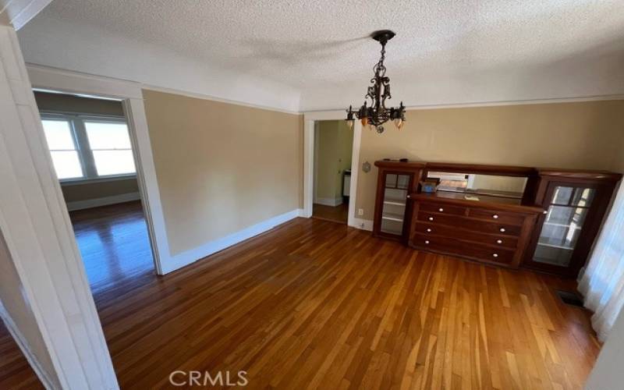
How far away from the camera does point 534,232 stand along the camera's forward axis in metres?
2.73

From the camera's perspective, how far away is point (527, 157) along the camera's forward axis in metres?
2.92

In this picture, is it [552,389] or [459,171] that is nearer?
[552,389]

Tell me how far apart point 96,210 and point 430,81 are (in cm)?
731

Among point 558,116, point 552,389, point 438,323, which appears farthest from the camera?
point 558,116

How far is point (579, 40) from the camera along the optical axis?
1.91m

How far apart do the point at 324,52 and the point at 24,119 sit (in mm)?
2217

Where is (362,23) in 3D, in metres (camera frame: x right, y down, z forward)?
(0.38, -1.31, 1.68)

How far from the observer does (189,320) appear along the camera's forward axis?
200 cm

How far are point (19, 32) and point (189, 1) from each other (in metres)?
1.36

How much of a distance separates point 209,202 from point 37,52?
6.31ft

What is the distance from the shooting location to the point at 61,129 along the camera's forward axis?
490 centimetres

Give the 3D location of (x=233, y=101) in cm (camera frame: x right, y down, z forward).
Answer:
(-110, -132, 309)

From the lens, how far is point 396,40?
1956 millimetres

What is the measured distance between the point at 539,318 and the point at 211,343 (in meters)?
2.98

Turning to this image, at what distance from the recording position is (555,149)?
9.12 feet

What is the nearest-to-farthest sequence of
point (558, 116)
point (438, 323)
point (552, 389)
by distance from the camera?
point (552, 389), point (438, 323), point (558, 116)

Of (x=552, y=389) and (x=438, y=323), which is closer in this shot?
(x=552, y=389)

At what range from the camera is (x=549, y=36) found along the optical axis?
6.00ft

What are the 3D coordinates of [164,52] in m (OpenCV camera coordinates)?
(-1.53, -1.47, 2.28)

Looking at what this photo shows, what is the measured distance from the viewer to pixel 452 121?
127 inches

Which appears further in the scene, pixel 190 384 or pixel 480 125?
pixel 480 125

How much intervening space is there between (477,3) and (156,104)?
289cm
